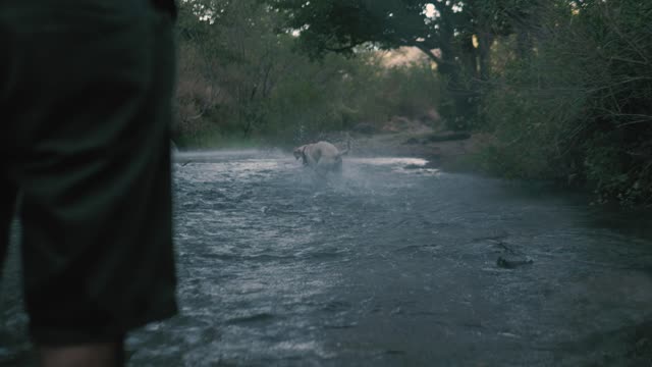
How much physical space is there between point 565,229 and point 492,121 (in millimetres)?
5070

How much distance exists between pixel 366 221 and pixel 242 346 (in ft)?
14.0

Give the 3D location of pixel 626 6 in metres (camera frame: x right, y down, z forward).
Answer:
(3.10, -1.83, 6.16)

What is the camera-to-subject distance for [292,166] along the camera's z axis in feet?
54.6

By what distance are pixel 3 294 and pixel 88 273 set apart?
3.30 m

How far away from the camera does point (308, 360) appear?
109 inches

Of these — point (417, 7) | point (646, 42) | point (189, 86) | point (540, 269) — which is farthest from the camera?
point (189, 86)

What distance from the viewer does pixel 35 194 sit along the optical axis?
3.37ft

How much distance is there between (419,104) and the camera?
125 ft

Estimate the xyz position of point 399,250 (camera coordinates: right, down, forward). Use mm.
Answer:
(661, 597, 5332)

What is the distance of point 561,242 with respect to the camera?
556 cm

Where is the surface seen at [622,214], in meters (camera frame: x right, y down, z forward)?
(3.48, 0.36, 6.99)

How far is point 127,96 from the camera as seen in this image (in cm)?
110

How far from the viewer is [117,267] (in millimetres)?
1073

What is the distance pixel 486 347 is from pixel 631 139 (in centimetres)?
547

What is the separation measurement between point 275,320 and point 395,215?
4413 mm

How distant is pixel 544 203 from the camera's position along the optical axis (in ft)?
27.8

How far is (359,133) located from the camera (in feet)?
103

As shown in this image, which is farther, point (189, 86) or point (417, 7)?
point (189, 86)

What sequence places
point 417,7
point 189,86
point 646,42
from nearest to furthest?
point 646,42
point 417,7
point 189,86

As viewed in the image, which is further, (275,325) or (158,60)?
(275,325)

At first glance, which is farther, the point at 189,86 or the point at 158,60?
the point at 189,86

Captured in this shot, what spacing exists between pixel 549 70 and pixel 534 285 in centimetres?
417
